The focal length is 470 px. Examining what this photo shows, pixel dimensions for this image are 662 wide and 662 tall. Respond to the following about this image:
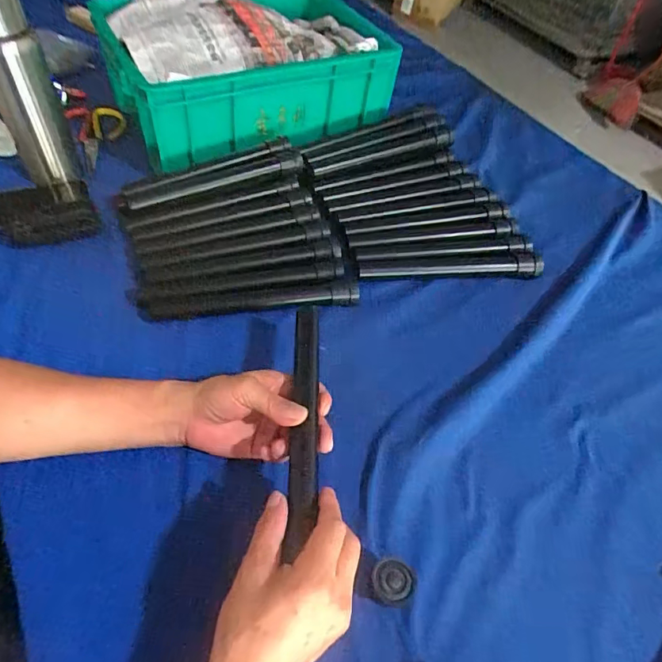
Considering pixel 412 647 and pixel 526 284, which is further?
pixel 526 284

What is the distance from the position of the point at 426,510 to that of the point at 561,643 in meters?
0.142

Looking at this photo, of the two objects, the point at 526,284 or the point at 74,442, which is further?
the point at 526,284

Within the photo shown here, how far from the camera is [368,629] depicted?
373mm

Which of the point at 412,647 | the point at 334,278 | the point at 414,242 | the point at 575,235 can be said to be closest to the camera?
the point at 412,647

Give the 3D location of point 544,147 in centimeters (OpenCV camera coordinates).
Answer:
(36.5, -31.3, 82.5)

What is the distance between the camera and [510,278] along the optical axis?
627 mm

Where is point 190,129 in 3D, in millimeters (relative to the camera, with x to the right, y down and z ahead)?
(-186, -265, 621)

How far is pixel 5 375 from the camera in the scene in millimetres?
390

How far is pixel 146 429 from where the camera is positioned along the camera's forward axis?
414 millimetres

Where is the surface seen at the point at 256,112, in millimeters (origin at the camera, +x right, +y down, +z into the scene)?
(-105, -304, 661)

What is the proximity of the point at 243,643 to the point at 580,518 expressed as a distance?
33.4 cm

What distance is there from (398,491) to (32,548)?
12.82 inches

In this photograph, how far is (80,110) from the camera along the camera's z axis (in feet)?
2.371

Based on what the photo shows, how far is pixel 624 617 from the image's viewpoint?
0.400 meters

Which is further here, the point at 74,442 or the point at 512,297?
the point at 512,297

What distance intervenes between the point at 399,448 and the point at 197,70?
0.530 meters

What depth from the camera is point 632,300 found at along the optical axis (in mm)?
640

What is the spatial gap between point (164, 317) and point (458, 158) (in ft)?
1.713

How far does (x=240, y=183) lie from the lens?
642mm

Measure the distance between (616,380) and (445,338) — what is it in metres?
0.204

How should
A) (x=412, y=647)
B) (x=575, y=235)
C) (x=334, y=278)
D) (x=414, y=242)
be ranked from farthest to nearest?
(x=575, y=235)
(x=414, y=242)
(x=334, y=278)
(x=412, y=647)

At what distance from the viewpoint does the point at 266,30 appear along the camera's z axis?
66.3cm
